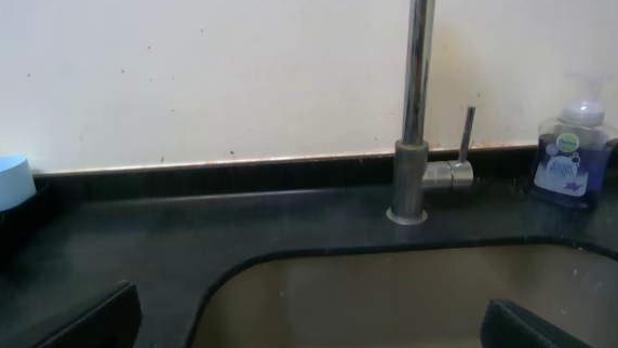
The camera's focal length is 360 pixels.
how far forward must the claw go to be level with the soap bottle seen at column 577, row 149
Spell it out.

thirty-one centimetres

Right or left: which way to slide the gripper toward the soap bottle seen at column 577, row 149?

right

